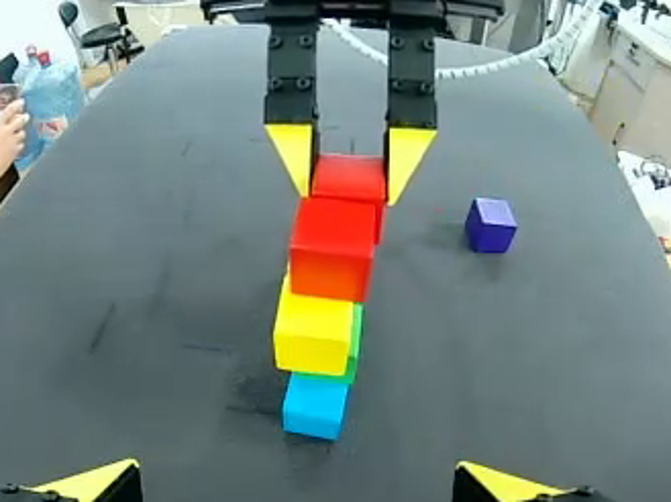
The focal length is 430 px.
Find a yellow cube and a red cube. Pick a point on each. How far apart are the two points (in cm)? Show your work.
Yellow cube: at (313, 327), depth ≈ 17.0 cm
Red cube: at (345, 178), depth ≈ 17.9 cm
Offset across the image ≈ 6.5 cm
Depth offset = 17.9 − 17.0 = 0.9 cm
Total distance = √(offset across the image² + depth offset²) = √(6.5² + 0.9²) = 6.6 cm
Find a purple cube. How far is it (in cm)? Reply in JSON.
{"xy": [490, 221], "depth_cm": 29.0}
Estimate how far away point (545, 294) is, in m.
0.290
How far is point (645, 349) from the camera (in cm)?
25.8
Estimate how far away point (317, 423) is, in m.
0.215
